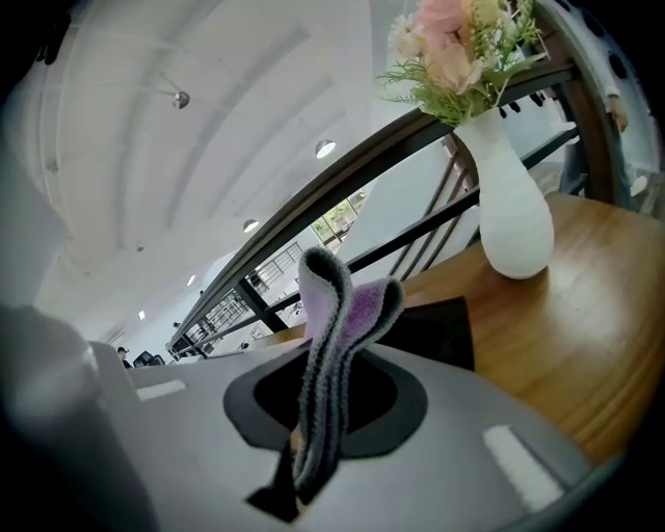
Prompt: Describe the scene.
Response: A wide-angle, tilted view shows a folded purple and grey cloth in front of a wooden table. A white vase of pink and cream flowers stands on the table beside a dark railing. Behind it is a bright indoor space with a high white ceiling and round lights.

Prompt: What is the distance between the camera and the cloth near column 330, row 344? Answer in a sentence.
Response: That's 0.081 m.

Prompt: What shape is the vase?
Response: It has a rounded, bulging lower body that narrows to a slimmer neck.

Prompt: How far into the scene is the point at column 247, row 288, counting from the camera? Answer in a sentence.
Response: The point at column 247, row 288 sits about 0.625 m away.

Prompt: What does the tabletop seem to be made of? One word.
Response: Wood

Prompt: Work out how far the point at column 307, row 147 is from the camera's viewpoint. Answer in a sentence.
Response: The point at column 307, row 147 sits about 4.339 m away.

